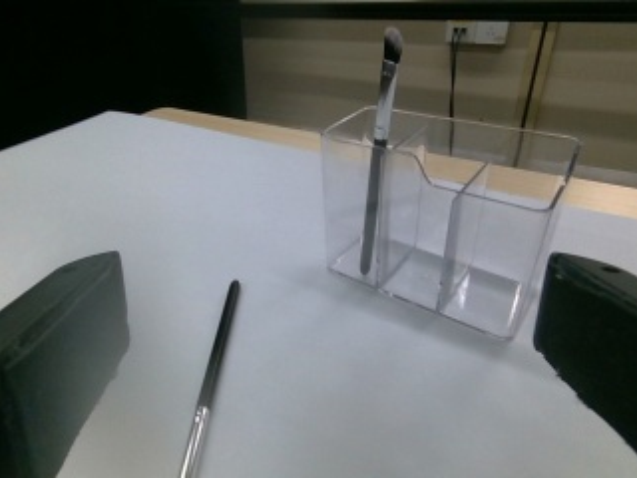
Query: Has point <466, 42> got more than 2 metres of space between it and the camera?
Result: no
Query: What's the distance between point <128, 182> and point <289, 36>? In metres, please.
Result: about 1.358 metres
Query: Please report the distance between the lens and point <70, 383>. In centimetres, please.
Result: about 6.7 centimetres
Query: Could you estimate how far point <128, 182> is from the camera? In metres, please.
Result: about 0.442 metres
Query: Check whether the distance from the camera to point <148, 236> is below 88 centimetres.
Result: yes
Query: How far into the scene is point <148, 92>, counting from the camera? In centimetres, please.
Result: about 115.6 centimetres
